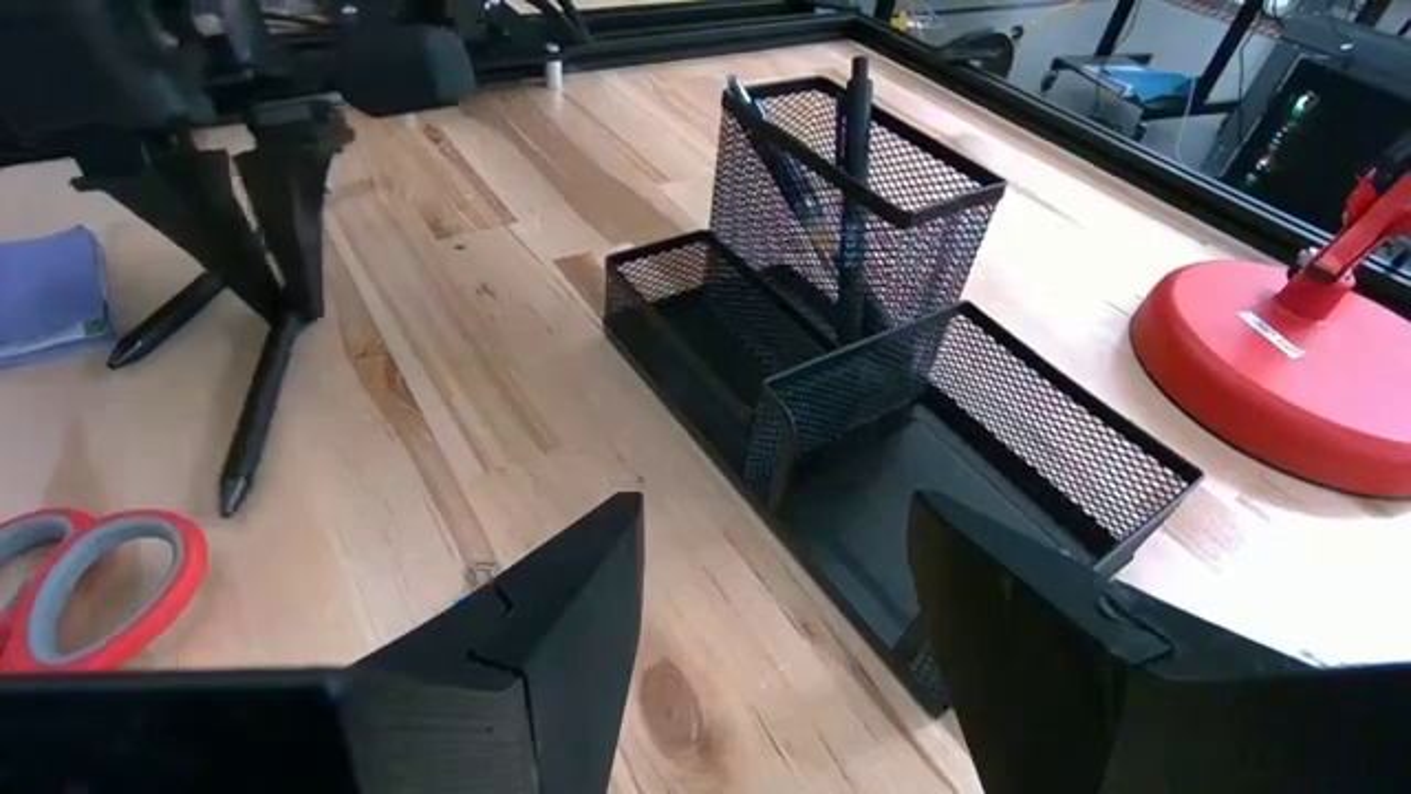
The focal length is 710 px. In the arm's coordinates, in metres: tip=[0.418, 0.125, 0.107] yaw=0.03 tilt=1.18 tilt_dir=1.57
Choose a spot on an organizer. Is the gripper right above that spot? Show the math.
Organizer: pixel (841, 426)
Where the gripper would land: (725, 787)
Offset right in the picture: about 0.046 m
Offset up in the picture: about 0.130 m
Picture right, in the arm's axes = (cos(yaw), sin(yaw)) = (cos(0.03), sin(0.03)) = (1.000, 0.030)
Picture up, in the arm's axes = (-sin(yaw), cos(yaw)) = (-0.030, 1.000)
Move = offset right * picture right + offset up * picture up = 0.046 * (1.000, 0.030) + 0.130 * (-0.030, 1.000) = (0.042, 0.131) m
Target = tip + move = (0.418, 0.125) + (0.042, 0.131) = (0.460, 0.256) m
Length of the move = sqrt(0.042^2 + 0.131^2) = 0.138 m
Lined up (within 0.02 m)? 0.138 >= 0.02, so no
